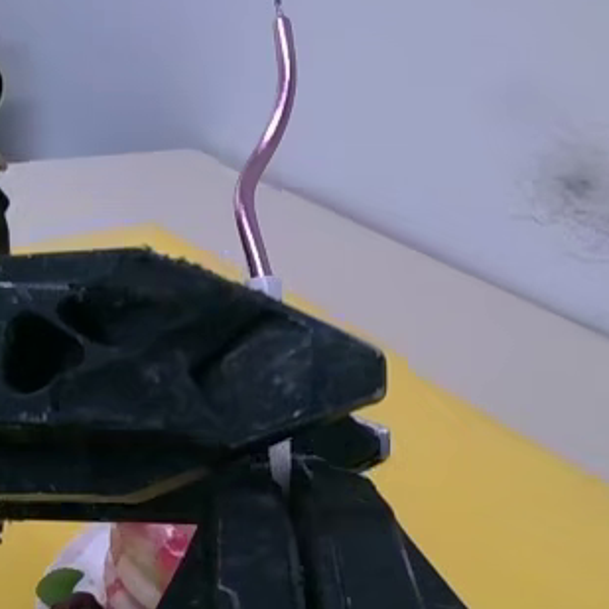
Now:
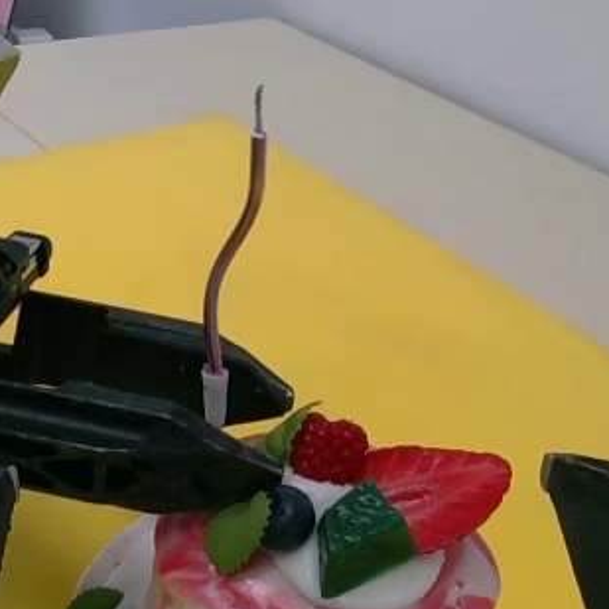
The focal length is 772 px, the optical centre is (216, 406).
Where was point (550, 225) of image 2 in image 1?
[431, 317]
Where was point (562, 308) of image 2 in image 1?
[438, 380]
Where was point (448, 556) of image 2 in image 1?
hidden
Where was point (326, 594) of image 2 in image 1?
hidden
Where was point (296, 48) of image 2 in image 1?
[217, 173]
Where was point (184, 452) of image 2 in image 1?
moved
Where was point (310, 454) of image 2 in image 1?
moved
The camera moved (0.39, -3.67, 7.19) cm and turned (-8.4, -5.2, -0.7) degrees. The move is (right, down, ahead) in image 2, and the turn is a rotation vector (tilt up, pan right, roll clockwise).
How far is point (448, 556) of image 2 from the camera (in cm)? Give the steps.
Match in image 1: hidden, so can't triangulate
Depth by eye ≈ 17.8 cm
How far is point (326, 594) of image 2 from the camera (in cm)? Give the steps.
Match in image 1: hidden, so can't triangulate
Depth by eye ≈ 16.3 cm
